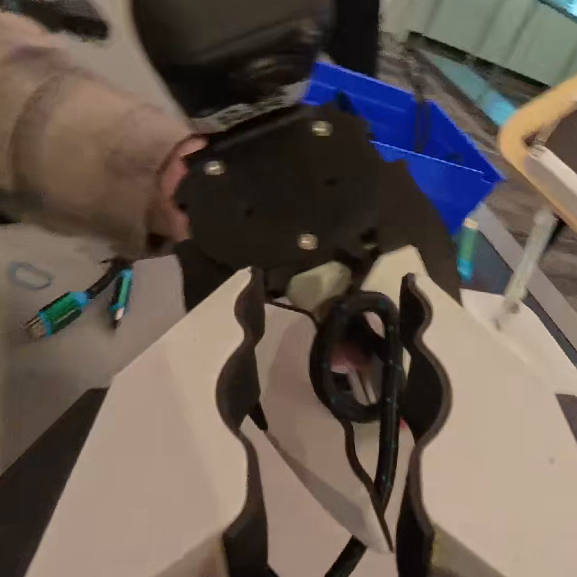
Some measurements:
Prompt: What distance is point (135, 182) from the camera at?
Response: 273 millimeters

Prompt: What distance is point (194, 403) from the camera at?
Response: 90 millimeters

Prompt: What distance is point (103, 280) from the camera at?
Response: 400 millimeters

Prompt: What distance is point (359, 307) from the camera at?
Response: 156 millimeters

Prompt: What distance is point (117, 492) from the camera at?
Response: 75 millimeters

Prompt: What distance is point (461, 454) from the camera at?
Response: 78 millimeters

